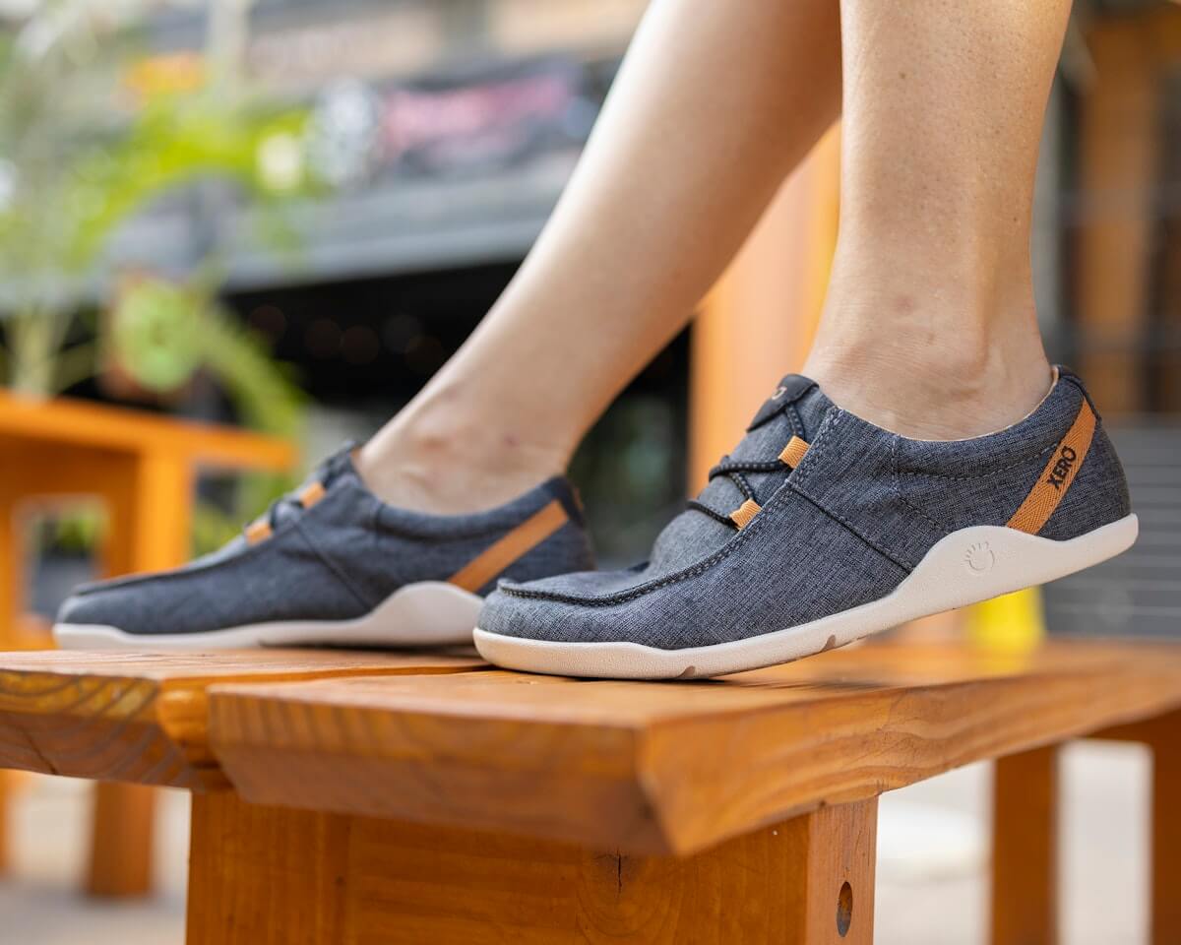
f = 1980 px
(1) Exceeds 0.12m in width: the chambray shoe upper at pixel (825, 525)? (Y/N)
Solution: N.
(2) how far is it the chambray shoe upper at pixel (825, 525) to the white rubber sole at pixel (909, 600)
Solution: 0.046m.
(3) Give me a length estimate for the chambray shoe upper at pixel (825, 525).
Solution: 0.253m.
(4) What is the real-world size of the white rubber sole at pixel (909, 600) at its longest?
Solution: 0.257m.
